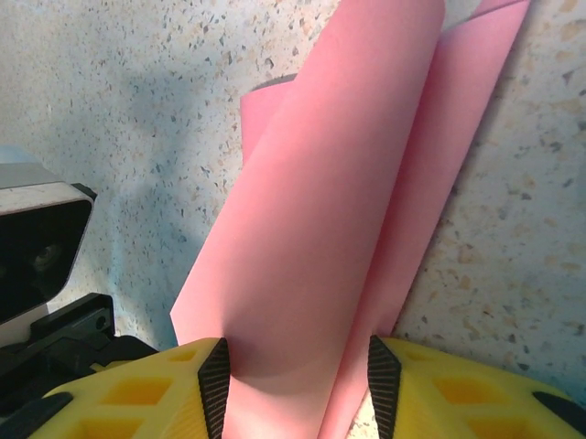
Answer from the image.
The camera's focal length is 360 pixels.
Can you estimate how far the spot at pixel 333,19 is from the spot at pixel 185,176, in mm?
103 millimetres or so.
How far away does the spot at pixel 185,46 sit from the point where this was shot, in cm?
Close to 14.9 centimetres.
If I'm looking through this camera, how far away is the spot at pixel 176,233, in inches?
Depth: 6.5 inches.
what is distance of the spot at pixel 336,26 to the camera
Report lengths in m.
Depth: 0.072 metres.
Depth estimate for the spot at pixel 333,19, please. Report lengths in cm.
Depth: 7.2 centimetres.
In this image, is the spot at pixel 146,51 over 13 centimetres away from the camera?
Yep.
